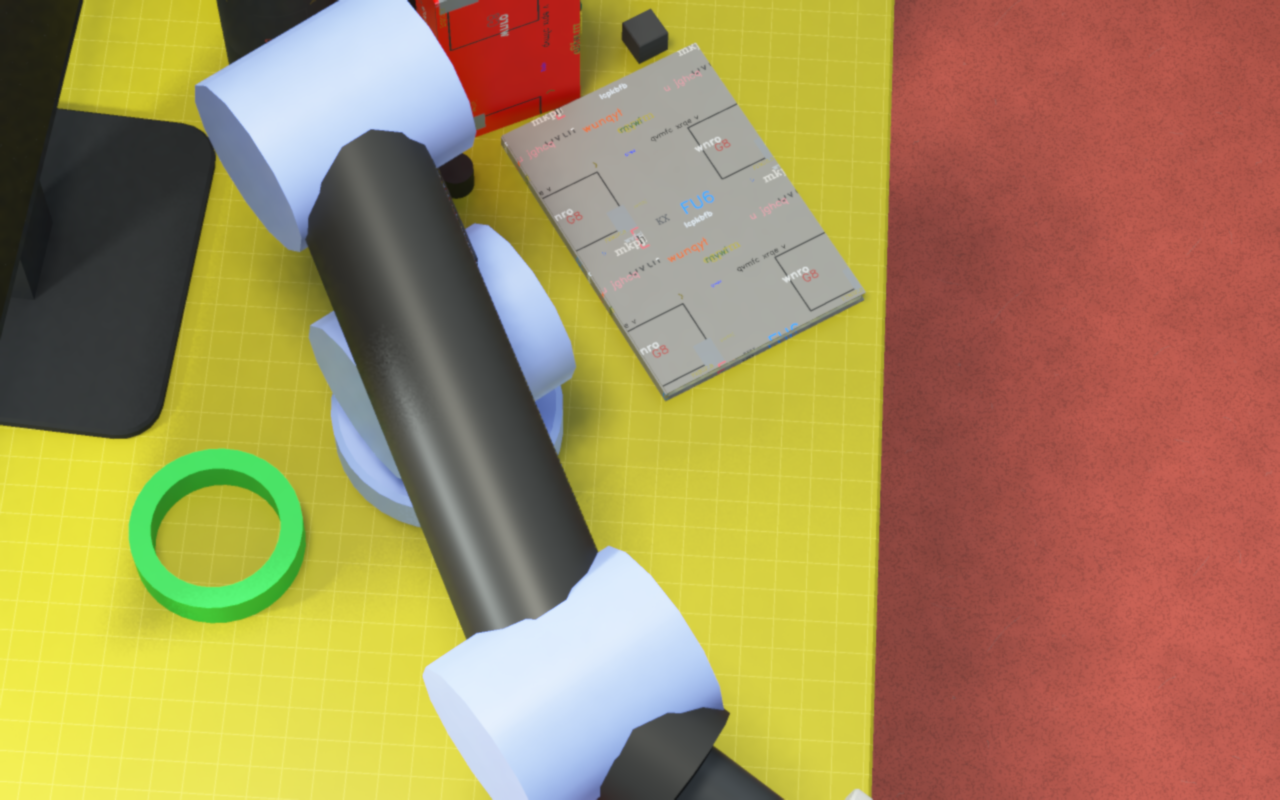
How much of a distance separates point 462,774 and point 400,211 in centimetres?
34.7

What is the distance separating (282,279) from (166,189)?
0.095 m

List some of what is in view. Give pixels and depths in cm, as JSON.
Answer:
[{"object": "cap", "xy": [458, 176], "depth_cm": 190.4}, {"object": "block", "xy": [645, 36], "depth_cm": 194.9}]

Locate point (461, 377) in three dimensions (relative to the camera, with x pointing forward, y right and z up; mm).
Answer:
(1577, -92, 12)

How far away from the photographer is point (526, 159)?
1921 mm

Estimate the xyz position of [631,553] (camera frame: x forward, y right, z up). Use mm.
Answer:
(1816, -5, -91)

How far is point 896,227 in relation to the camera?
2845 mm

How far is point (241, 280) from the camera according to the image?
1.892m

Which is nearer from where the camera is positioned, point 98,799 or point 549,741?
point 549,741

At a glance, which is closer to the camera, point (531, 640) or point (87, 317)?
point (531, 640)

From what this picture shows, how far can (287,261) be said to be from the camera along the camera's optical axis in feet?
6.228

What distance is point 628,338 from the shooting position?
6.137 feet

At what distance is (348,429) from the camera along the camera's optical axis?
1.810 m

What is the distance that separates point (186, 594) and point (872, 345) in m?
0.444

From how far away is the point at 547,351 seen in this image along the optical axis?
5.681 feet

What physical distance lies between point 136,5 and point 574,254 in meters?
0.340

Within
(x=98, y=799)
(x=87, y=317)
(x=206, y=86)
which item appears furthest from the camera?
(x=87, y=317)

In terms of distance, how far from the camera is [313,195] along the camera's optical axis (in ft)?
5.312
